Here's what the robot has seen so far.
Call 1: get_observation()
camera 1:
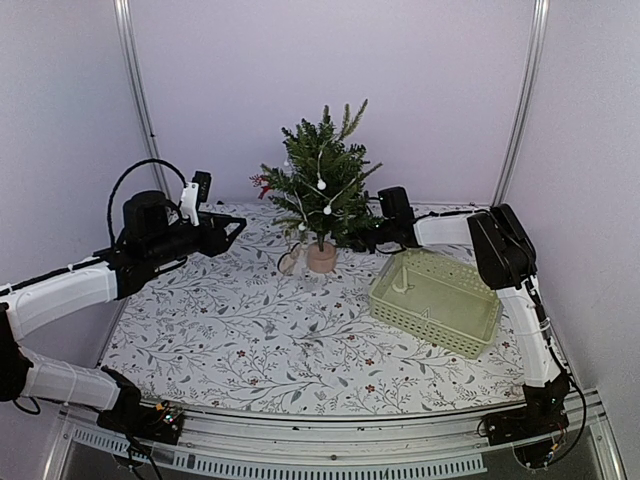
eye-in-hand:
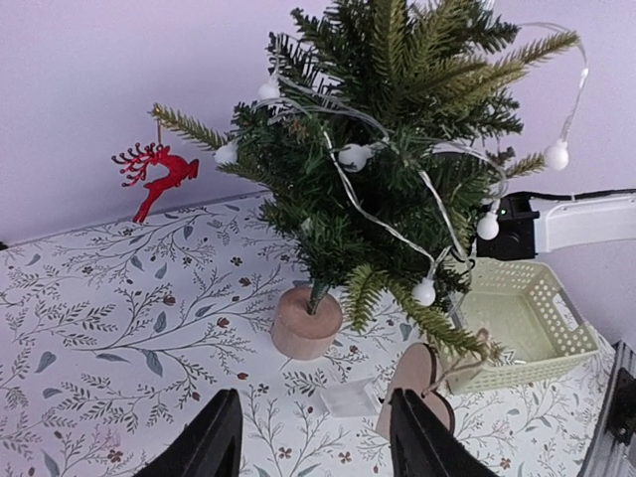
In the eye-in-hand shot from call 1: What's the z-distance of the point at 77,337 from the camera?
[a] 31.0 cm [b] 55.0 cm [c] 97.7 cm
a
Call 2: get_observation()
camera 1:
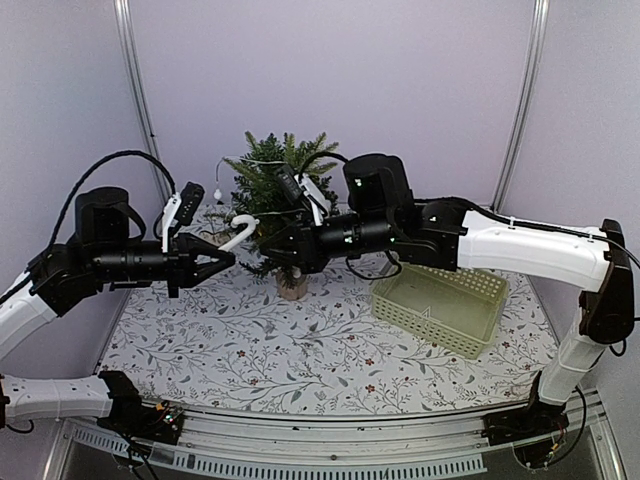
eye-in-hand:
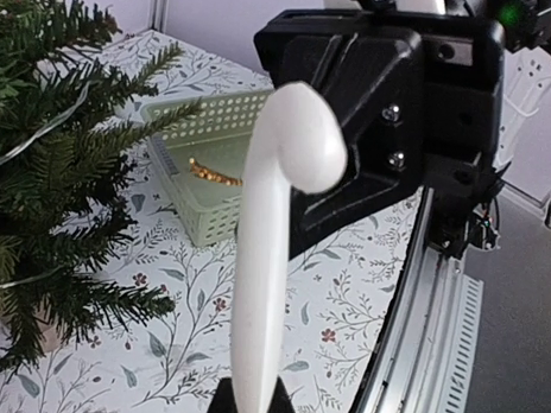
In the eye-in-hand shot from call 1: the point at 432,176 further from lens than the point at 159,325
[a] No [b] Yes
a
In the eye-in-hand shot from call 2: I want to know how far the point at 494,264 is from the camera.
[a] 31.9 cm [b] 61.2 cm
b
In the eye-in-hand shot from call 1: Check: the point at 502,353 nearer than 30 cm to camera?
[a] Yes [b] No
b
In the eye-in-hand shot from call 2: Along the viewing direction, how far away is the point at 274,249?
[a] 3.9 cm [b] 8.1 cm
b
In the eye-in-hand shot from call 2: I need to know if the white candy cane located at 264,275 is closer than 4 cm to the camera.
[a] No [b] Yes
a
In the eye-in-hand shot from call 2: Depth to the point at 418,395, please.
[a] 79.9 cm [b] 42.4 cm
b
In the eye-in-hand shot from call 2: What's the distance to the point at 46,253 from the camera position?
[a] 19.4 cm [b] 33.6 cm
a
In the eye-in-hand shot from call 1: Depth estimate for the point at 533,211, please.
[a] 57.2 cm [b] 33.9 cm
b
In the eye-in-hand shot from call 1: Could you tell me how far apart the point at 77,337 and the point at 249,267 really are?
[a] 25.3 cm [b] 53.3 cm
a
